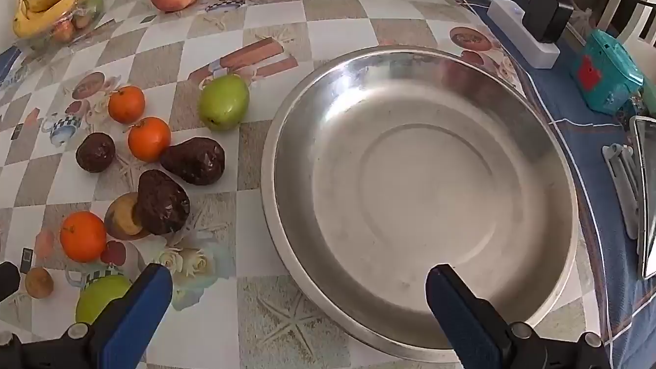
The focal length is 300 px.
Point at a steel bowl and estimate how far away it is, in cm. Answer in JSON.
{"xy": [403, 160], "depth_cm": 20.9}
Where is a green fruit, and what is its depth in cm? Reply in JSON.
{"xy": [223, 103], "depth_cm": 20.5}
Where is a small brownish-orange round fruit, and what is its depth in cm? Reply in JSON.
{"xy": [127, 100], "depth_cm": 22.6}
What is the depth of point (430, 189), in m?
0.196
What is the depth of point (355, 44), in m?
0.258
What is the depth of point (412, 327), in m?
0.143
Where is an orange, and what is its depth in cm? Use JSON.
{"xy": [84, 238], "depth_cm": 16.7}
